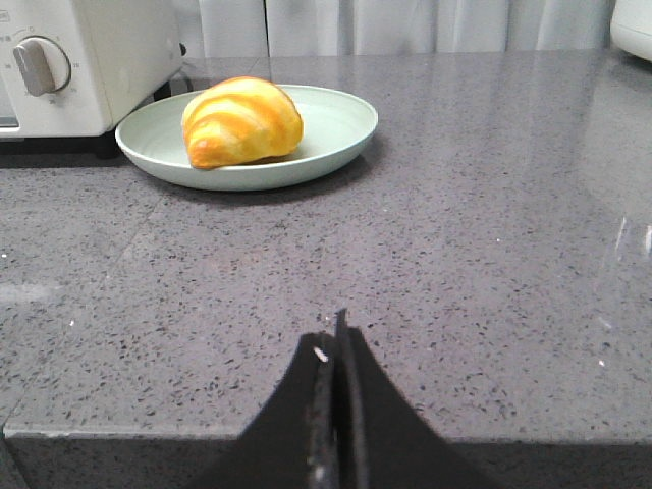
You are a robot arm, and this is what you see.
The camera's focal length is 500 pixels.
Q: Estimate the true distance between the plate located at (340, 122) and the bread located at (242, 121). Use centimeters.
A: about 12.8 cm
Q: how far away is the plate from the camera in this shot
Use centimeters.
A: about 42.1 cm
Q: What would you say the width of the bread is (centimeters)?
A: about 7.6 cm
